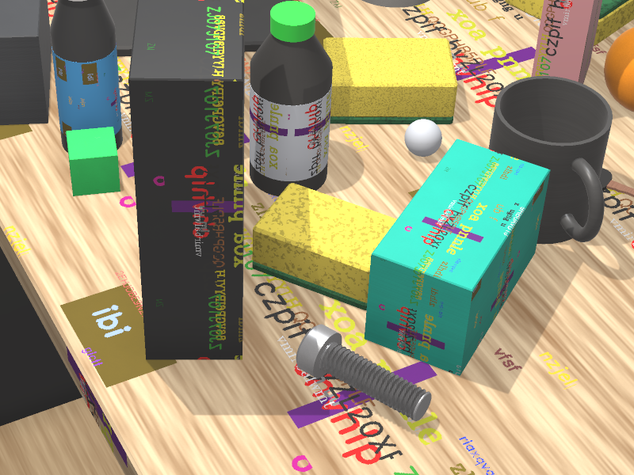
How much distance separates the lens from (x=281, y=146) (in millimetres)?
985

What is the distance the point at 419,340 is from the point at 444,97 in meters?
0.249

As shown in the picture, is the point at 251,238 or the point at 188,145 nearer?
the point at 188,145

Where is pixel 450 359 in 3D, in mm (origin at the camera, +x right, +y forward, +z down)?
(83, 886, 76)

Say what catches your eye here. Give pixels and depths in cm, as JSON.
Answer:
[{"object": "sponge", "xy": [319, 243], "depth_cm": 92.4}, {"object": "mug", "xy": [567, 163], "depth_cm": 94.1}]

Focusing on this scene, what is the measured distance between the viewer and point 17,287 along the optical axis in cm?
176.3

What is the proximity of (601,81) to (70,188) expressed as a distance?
1.405ft

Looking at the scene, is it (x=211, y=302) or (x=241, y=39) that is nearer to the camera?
(x=241, y=39)

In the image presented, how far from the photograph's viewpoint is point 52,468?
185.1 centimetres

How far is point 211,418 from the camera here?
859mm

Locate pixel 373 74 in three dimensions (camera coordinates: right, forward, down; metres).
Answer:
(0.042, 1.068, -0.122)

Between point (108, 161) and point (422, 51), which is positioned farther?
point (422, 51)

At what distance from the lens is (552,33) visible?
1042mm

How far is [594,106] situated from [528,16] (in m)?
0.244

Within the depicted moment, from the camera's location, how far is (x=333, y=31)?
1177mm

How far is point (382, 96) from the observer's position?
106.6 centimetres

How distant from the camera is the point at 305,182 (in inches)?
39.76

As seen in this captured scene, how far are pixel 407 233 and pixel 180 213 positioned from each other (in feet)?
0.488
